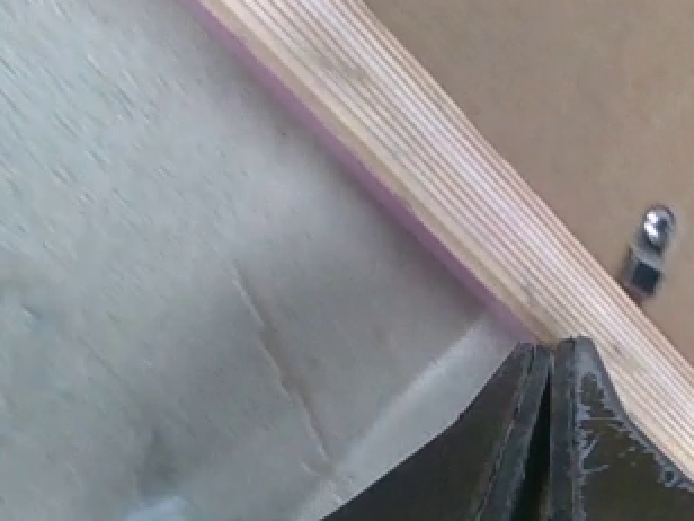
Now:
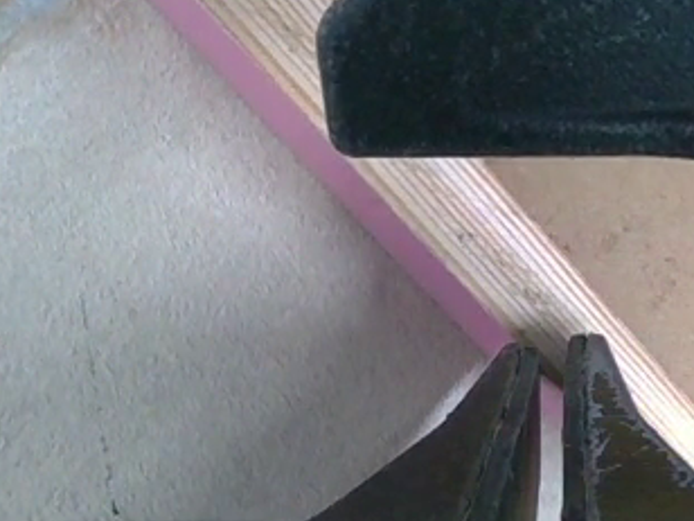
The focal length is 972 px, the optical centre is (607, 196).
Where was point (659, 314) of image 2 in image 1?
out of view
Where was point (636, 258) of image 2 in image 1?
out of view
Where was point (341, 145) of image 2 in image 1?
moved
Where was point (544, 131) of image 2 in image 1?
moved
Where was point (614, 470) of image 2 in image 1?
on the gripper
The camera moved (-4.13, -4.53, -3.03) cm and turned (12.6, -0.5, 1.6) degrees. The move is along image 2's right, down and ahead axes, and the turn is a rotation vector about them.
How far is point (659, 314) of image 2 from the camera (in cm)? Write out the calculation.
Same point in image 1: out of view, so can't triangulate
Depth by eye ≈ 17.5 cm
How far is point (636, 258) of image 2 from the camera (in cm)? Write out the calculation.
Same point in image 1: out of view, so can't triangulate
Depth by eye ≈ 17.4 cm
